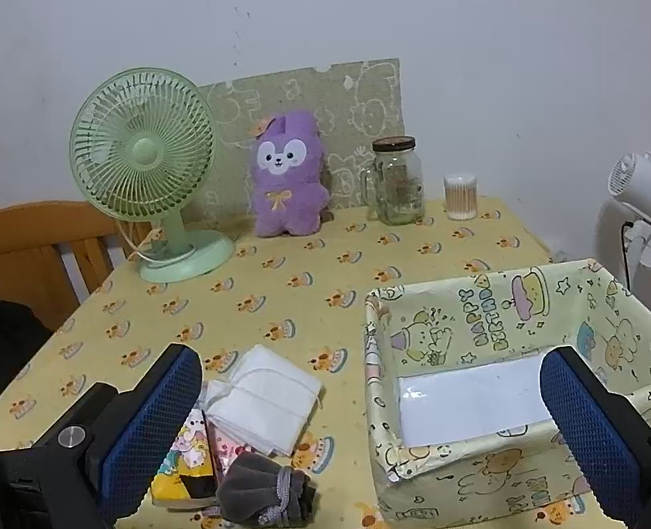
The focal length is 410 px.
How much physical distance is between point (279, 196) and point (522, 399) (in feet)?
1.653

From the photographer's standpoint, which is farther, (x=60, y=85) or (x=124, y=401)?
(x=60, y=85)

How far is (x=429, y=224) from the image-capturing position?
2.159 feet

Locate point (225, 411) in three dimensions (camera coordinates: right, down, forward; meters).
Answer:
(-0.078, 0.112, 0.294)

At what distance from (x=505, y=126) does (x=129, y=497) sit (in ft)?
2.618

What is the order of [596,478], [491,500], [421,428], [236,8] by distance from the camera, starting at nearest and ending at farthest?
[596,478] → [491,500] → [421,428] → [236,8]

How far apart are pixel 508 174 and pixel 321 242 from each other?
0.399m

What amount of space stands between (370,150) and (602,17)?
1.863 ft

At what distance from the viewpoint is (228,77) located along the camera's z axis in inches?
27.48

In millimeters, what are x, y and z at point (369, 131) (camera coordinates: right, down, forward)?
(78, -245, 727)

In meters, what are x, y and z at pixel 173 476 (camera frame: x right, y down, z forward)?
(-0.106, 0.145, 0.240)

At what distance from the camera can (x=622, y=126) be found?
664 mm

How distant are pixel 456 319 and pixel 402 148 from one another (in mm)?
392

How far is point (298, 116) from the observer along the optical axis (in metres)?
0.695

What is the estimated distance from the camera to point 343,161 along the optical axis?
0.756 m

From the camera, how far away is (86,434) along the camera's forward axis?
0.232 feet

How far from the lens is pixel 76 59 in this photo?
68.1 cm

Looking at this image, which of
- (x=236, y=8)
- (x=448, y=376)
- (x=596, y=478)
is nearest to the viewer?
(x=596, y=478)

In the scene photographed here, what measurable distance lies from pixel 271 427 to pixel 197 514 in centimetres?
9.1

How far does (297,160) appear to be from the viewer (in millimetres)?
671

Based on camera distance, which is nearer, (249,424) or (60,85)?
(249,424)

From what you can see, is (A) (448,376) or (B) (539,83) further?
(B) (539,83)

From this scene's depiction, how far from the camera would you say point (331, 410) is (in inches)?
13.11
